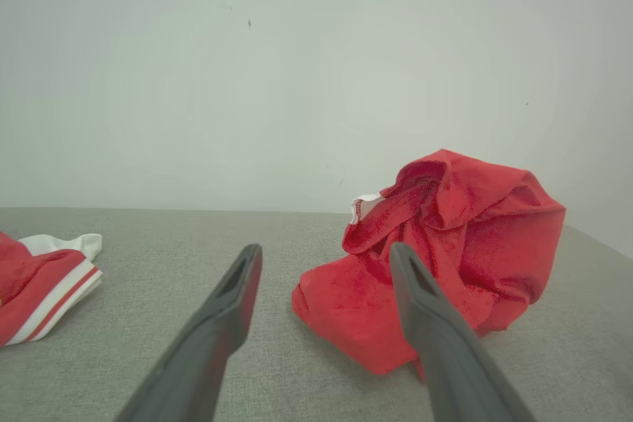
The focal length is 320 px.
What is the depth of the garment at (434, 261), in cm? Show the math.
Actual size: about 15.9 cm
Opposite edges: (353, 203), (515, 318)
Size in pixels = sqrt((515 - 353)^2 + (318 - 203)^2) = 199 px
Distance from the camera = focal length * actual size / size in pixels = 320 * 15.9 / 199 = 25.6 cm
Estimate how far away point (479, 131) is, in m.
0.68
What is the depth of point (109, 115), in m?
0.50
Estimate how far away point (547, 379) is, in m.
0.26
